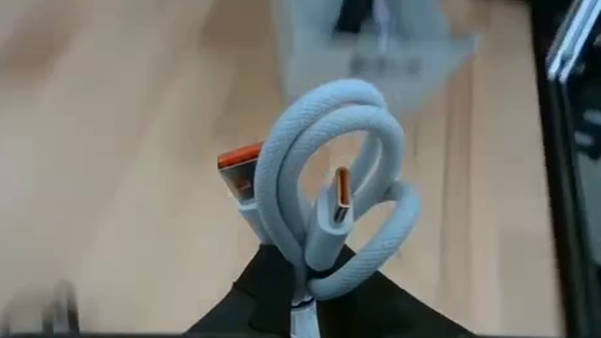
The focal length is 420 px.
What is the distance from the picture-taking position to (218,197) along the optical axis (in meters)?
0.296

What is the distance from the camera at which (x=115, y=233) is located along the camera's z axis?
10.41 inches

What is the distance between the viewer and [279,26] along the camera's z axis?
402 mm

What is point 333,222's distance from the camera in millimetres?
84

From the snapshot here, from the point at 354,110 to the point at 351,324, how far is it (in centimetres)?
3.8

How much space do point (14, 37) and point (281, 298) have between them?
0.368 m

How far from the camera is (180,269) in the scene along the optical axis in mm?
263

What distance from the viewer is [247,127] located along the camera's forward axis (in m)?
0.333

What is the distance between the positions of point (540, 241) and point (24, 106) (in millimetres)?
415

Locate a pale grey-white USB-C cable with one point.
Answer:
(342, 195)

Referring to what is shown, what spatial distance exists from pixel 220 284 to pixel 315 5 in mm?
297

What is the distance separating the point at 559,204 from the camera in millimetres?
367

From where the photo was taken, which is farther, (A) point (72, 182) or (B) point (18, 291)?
(A) point (72, 182)

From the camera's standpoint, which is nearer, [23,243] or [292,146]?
[292,146]

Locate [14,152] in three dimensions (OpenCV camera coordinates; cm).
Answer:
(-20.2, -1.2, 27.5)

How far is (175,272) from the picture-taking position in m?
0.261

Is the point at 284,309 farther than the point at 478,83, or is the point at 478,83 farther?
the point at 478,83

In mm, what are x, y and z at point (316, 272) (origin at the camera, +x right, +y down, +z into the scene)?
(3, 22, 87)
